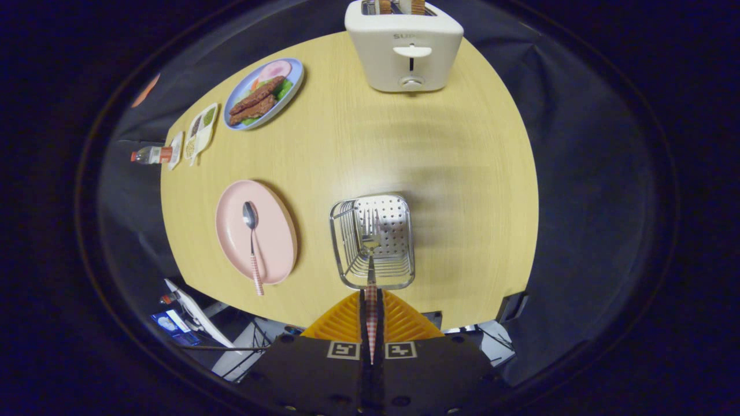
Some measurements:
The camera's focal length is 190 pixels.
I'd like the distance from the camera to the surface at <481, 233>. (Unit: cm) 25.8 cm.
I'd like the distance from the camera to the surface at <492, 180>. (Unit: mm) 245 mm.
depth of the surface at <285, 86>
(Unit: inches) 9.5 in.
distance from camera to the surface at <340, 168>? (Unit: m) 0.270 m.
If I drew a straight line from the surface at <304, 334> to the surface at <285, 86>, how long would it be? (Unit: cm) 40.9 cm.
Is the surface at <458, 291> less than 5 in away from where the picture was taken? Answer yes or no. No.
